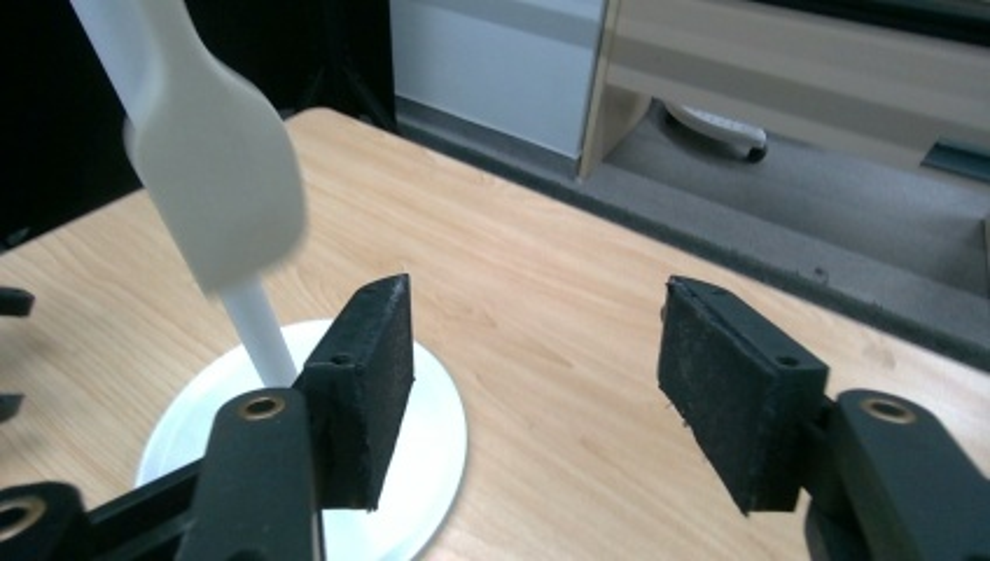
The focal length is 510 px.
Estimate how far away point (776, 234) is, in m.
1.453
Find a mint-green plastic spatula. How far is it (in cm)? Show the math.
Position in the image: (211, 155)
Endpoints: (158, 205), (286, 133)
Size in the image = sqrt((286 - 158)**2 + (205 - 133)**2) = 147 px
Actual size ~ 5.2 cm
Distance from the camera = focal length * actual size / size in the image = 510 * 5.2 / 147 = 18.0 cm
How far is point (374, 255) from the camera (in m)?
0.482
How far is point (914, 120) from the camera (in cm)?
108.5
